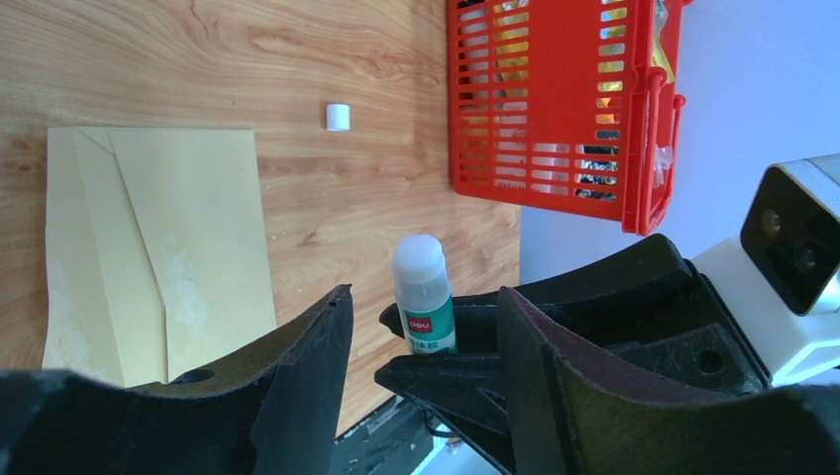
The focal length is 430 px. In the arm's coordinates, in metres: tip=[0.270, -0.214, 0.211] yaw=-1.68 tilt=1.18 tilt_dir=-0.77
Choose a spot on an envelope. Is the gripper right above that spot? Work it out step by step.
Envelope: at (161, 296)
Going straight down, the gripper lands at: (423, 291)
Offset right in the picture ≈ 0.009 m (measured in the arm's xy plane; from this camera angle, the point appears left of the landing spot)
Offset up in the picture ≈ -0.029 m
Picture right, in the arm's axes = (cos(yaw), sin(yaw)) = (cos(-1.68), sin(-1.68)) = (-0.109, -0.994)
Picture up, in the arm's axes = (-sin(yaw), cos(yaw)) = (0.994, -0.109)
Move = offset right × picture right + offset up × picture up = 0.009 × (-0.109, -0.994) + (-0.029) × (0.994, -0.109) = (-0.030, -0.006) m
Target = tip + move = (0.270, -0.214) + (-0.030, -0.006) = (0.240, -0.220) m
Distance to move = √((-0.030)² + (-0.006)²) = 0.031 m
Lined up (within 0.02 m)? 0.031 ≥ 0.02, so no
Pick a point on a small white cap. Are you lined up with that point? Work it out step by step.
Small white cap: at (418, 266)
Going straight down, the gripper lands at: (423, 291)
Offset right in the picture ≈ -0.012 m
Offset up in the picture ≈ 0.011 m
Picture right, in the arm's axes = (cos(yaw), sin(yaw)) = (cos(-1.68), sin(-1.68)) = (-0.109, -0.994)
Picture up, in the arm's axes = (-sin(yaw), cos(yaw)) = (0.994, -0.109)
Move = offset right × picture right + offset up × picture up = -0.012 × (-0.109, -0.994) + 0.011 × (0.994, -0.109) = (0.012, 0.011) m
Target = tip + move = (0.270, -0.214) + (0.012, 0.011) = (0.282, -0.203) m
Distance to move = √(0.012² + 0.011²) = 0.016 m
Lined up (within 0.02 m)? 0.016 < 0.02, so yes
